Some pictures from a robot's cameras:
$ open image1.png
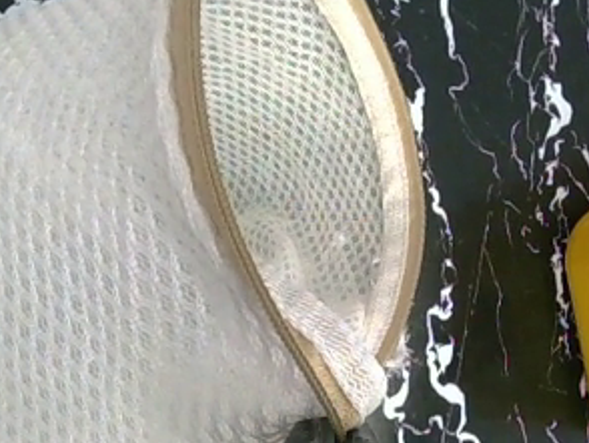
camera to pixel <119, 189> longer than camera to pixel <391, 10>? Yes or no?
no
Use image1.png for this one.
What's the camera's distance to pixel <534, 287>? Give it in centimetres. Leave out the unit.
54.3
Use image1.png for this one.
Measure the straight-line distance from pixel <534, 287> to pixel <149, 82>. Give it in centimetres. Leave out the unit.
45.6
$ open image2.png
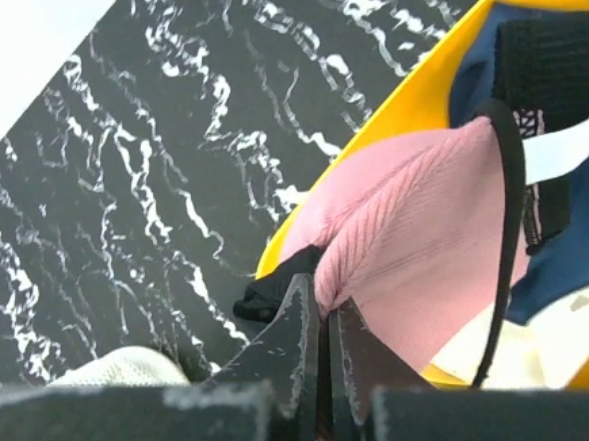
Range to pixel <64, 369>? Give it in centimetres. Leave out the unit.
57.7
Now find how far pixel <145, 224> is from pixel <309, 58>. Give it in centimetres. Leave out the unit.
23.5
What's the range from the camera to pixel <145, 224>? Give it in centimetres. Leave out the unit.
55.6
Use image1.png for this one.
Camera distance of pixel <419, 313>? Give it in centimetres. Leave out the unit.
49.5
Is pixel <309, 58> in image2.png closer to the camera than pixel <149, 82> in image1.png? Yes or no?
no
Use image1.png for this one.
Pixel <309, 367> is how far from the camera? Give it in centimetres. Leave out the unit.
12.7
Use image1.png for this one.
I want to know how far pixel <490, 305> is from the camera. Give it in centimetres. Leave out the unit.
52.3
